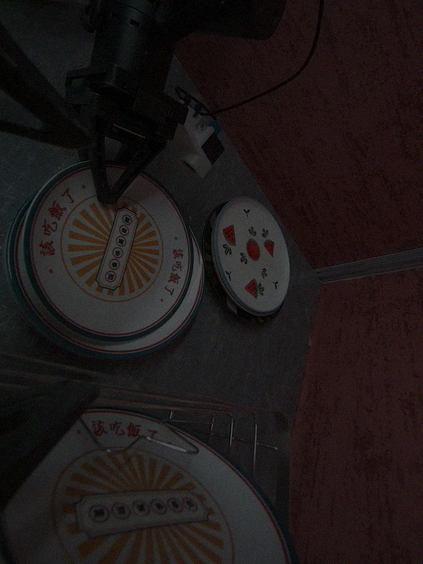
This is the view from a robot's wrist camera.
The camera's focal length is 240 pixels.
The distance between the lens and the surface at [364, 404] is 442 millimetres.
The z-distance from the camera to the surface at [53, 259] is 217 millimetres.
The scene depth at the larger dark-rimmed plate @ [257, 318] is 410 millimetres.
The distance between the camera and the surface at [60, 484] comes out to 154 millimetres.
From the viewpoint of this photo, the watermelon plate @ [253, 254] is 428 millimetres away.
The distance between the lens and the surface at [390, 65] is 369 millimetres.
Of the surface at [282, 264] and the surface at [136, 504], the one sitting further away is the surface at [282, 264].
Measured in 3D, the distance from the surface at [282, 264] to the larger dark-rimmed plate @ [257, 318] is 139 millimetres.
